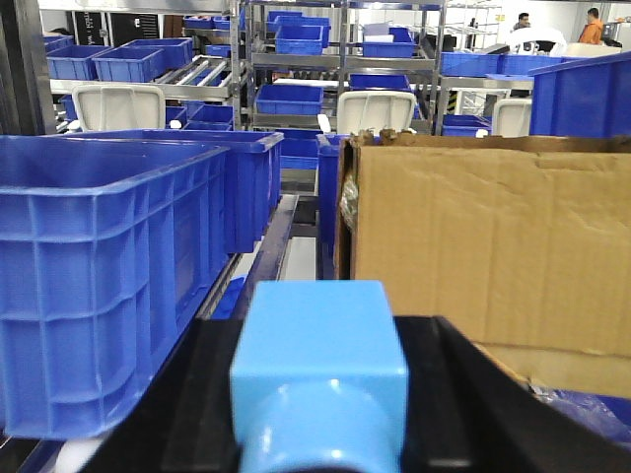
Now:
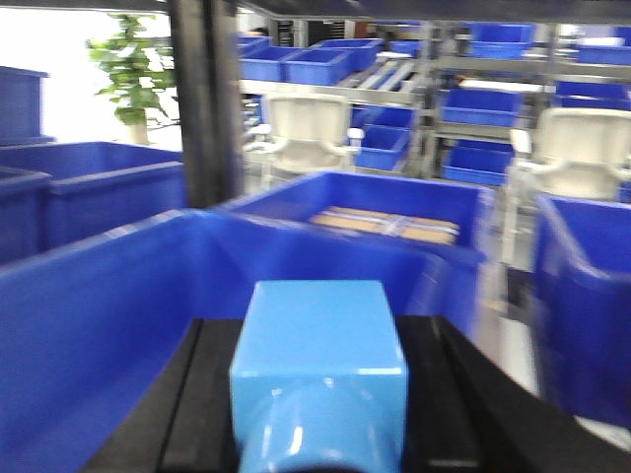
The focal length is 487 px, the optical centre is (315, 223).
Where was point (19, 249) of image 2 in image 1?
out of view
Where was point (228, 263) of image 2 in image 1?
[44, 180]
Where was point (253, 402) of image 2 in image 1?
moved
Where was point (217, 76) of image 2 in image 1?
[15, 32]
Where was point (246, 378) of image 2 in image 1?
moved
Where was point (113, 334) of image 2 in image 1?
out of view
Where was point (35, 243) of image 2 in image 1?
out of view
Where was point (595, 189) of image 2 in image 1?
hidden
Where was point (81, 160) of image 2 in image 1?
out of view
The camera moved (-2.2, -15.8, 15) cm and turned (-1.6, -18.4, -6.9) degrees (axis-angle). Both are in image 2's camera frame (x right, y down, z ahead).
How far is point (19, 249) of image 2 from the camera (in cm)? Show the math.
Same point in image 1: out of view, so can't triangulate
Estimated depth: about 65.5 cm
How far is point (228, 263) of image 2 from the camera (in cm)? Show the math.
Same point in image 1: (44, 180)
Lens distortion: small
With the camera's turn undone = (44, 180) rotated by (1.6, 18.4, 6.9) degrees = (229, 152)
Parallax in y = 152 - 263 = -111 px
Pixels from centre = 152 - 223 = -71 px
Depth = (focal length * move down - pixels from centre * move ahead) / parallax = (487 * (-15.8) - (-71) * 15) / (-111) = (-7694.6 - (-1065)) / (-111) = -6629.6 / (-111) = 59.7 cm
